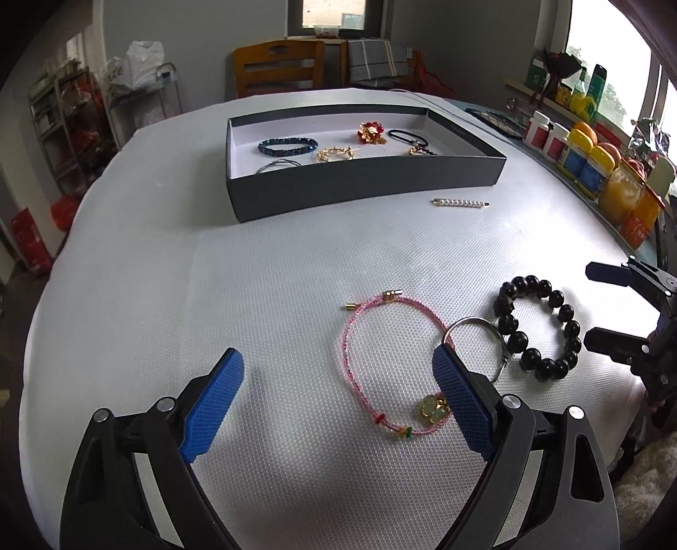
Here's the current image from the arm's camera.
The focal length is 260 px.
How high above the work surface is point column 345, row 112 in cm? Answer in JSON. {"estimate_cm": 2.9}
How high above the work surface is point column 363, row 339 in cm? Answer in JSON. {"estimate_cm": 0.0}
